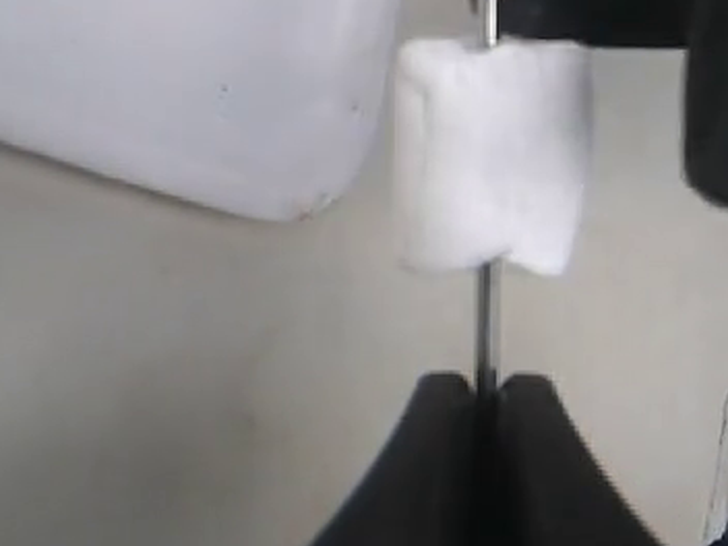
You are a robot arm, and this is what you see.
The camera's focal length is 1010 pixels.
distance camera point (x=127, y=253)
I need it in millimeters.
=> 186 millimeters
distance from camera to point (x=286, y=156) (millimeters)?
=> 208 millimeters
How far is point (x=431, y=402) from me, looking through this camera (millimeters)?
=> 108 millimeters
